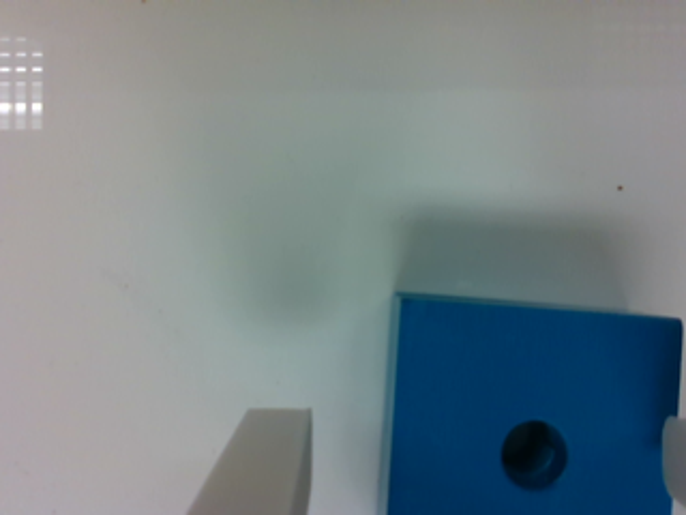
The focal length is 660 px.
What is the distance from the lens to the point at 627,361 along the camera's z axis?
0.526ft

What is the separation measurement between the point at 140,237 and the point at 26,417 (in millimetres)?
60

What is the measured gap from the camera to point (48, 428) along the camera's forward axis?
0.612ft

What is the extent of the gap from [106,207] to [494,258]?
0.365 feet

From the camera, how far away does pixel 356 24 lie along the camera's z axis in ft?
0.618

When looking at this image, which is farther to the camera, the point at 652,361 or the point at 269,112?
the point at 269,112

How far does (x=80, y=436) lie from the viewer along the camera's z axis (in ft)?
0.612

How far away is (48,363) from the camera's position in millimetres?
187

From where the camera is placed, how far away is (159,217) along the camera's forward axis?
0.187 metres

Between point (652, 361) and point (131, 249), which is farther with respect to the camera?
point (131, 249)

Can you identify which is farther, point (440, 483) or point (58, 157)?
point (58, 157)

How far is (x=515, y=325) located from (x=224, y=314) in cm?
8.1

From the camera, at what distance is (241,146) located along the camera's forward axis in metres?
0.188

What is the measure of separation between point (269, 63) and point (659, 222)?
12.0 cm

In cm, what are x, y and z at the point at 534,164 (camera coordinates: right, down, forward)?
(5.5, -2.6, 18.9)

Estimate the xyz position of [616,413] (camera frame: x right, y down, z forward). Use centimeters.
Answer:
(6.6, 3.8, 16.0)

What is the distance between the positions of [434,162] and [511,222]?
28 millimetres

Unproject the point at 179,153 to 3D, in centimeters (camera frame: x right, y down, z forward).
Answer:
(-4.7, -2.9, 18.8)

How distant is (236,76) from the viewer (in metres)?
0.188

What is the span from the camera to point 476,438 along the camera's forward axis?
0.160m

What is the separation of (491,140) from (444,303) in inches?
2.21
